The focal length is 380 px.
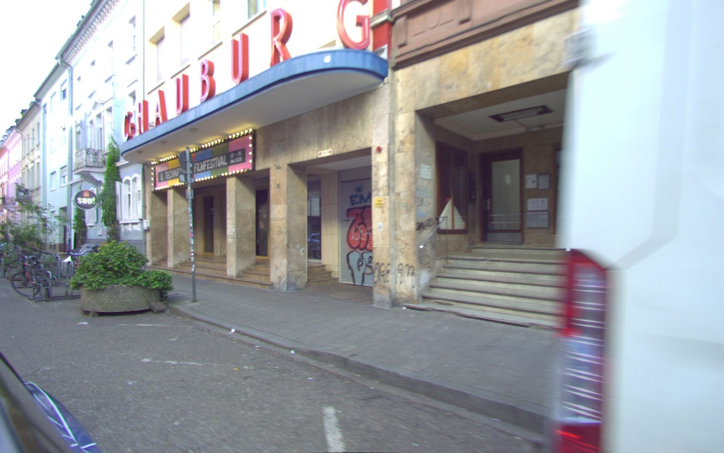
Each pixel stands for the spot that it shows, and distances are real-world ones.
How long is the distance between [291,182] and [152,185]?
821 centimetres

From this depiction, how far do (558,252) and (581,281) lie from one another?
3.01 meters

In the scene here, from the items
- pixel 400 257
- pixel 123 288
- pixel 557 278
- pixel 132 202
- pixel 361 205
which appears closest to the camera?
pixel 557 278

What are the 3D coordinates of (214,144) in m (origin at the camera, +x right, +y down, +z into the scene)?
(-4.17, -2.32, 11.09)

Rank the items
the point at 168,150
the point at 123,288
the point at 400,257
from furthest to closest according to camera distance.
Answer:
the point at 168,150
the point at 123,288
the point at 400,257

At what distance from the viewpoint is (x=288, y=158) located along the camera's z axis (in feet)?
28.8

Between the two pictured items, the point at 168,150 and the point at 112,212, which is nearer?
the point at 168,150

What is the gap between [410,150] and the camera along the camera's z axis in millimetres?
6684

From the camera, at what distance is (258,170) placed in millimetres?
9579

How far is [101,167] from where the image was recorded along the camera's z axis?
18.7 meters

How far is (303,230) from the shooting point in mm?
9167

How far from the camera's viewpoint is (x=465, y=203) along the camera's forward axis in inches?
339

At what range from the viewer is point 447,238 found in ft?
26.0

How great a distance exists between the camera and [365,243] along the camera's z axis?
9482 mm

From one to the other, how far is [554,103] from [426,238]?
5.67m

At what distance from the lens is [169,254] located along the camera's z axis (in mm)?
13313

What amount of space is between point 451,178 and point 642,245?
4.11m

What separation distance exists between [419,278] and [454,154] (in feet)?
9.98

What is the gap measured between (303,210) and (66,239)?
24478mm

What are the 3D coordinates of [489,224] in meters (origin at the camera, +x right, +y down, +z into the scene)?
(3.21, -0.02, 9.09)

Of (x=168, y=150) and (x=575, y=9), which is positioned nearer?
(x=575, y=9)

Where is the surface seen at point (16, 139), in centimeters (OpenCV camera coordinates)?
(-3539, -870, 3921)
